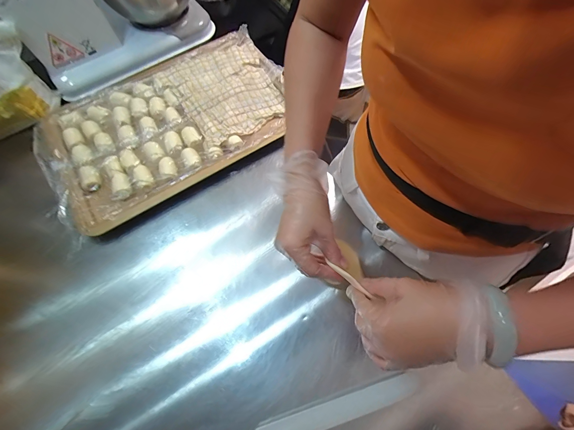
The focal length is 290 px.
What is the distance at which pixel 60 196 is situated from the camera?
53.8 centimetres

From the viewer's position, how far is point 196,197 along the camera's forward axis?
20.97 inches

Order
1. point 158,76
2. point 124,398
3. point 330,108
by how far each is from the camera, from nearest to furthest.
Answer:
point 330,108
point 158,76
point 124,398

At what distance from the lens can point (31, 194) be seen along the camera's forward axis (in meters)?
0.90

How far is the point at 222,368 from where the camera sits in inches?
58.66

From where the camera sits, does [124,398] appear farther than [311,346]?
Yes

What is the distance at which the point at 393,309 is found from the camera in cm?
25.8

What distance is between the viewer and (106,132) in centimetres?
58.1

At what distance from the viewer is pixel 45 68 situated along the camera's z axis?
23.30 inches

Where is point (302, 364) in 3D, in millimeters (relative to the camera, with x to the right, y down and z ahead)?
(22, 209, 401)

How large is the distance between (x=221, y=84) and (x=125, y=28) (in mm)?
293

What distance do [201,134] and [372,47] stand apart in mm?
411

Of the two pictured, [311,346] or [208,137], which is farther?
[208,137]

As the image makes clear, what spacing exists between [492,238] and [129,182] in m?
0.55

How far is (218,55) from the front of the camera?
0.66 m

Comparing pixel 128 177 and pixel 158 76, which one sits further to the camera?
pixel 158 76

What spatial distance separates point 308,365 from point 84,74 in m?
0.79

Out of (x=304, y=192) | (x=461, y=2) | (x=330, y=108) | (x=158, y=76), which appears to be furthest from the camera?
(x=158, y=76)

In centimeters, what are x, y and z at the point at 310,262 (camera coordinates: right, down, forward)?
(2.4, 5.0, 30.0)

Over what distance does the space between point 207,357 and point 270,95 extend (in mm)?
1364

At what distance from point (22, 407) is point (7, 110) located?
3.206 feet

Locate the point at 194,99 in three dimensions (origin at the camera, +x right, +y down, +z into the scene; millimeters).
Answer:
(-192, -240, 593)

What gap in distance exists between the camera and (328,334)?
415 millimetres
